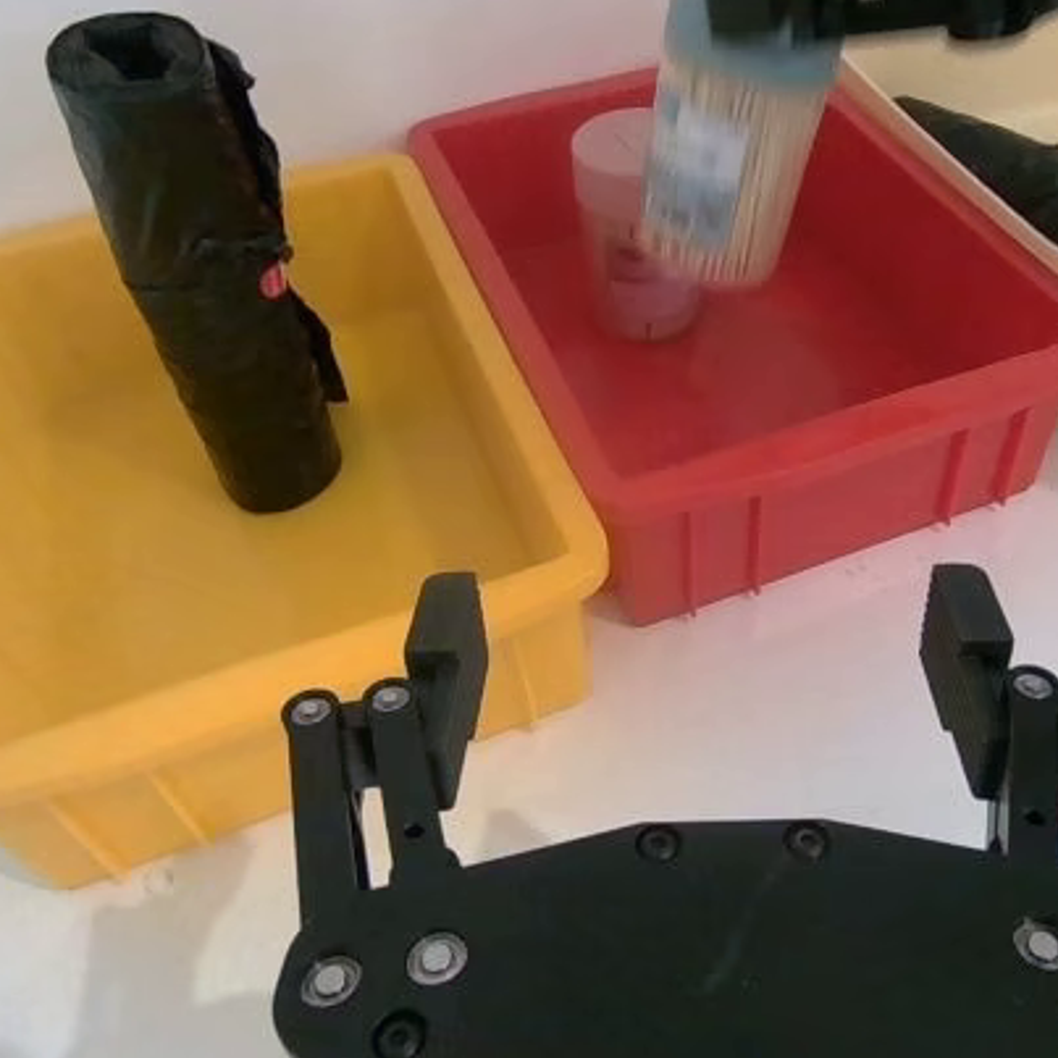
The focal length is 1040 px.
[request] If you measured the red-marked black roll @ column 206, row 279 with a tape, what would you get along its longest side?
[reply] Estimated 0.167 meters.
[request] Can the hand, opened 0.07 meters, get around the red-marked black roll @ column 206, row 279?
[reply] yes
